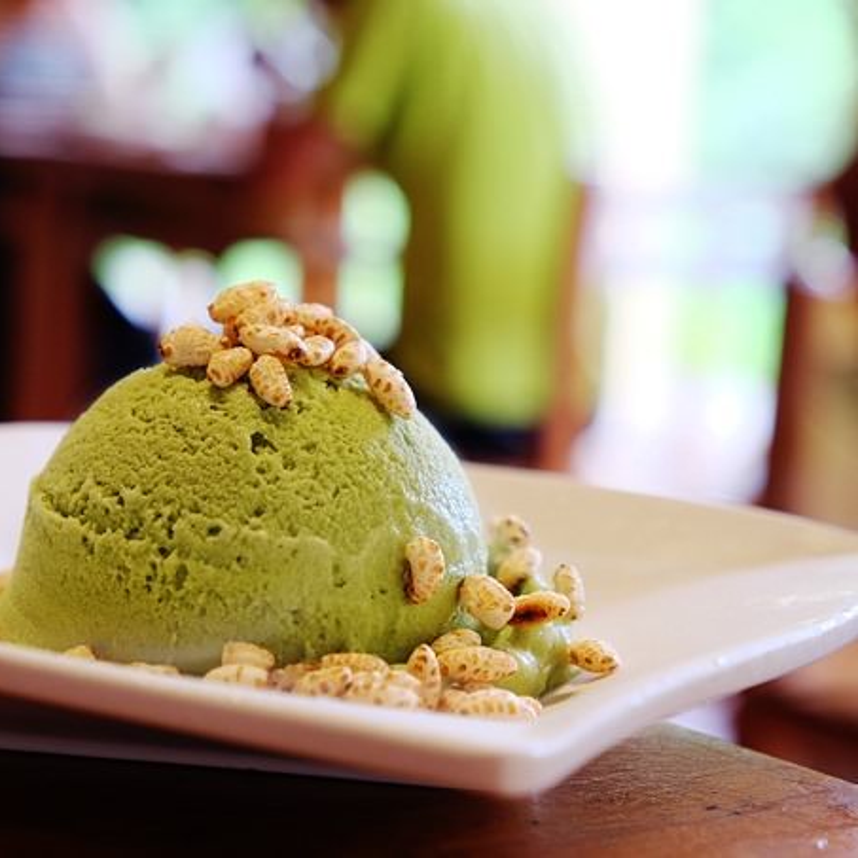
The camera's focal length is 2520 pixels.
The green matcha dessert dome at x=281, y=531 appears at a camera distance of 0.327 m.
The surface at x=375, y=489 appears at a camera distance of 0.334 m.
The surface at x=275, y=588 appears at a camera distance of 0.323 m.
The surface at x=512, y=499 appears at a camera distance of 0.405 m.
The surface at x=375, y=591 appears at a camera distance of 0.328 m.
The surface at x=275, y=588 and the green matcha dessert dome at x=281, y=531 are 0.008 m apart.
